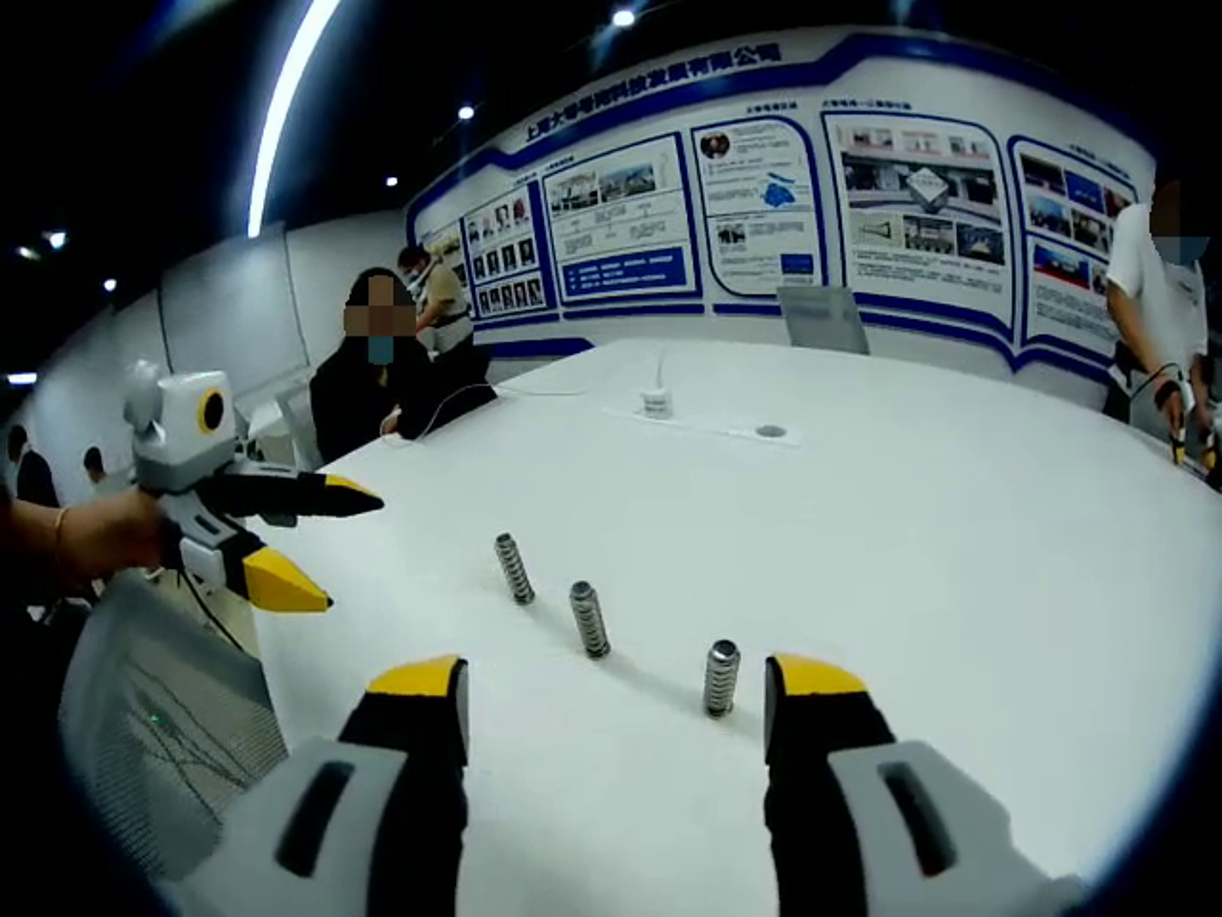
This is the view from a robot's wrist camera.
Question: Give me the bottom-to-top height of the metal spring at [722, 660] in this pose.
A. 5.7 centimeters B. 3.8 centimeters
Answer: A. 5.7 centimeters

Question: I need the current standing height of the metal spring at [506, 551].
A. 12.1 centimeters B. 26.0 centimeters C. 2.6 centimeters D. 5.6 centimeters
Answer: D. 5.6 centimeters

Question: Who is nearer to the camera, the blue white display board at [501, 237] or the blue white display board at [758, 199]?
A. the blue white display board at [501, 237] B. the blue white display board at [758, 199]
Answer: B. the blue white display board at [758, 199]

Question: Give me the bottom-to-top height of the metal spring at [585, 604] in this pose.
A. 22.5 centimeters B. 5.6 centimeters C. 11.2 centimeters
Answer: B. 5.6 centimeters

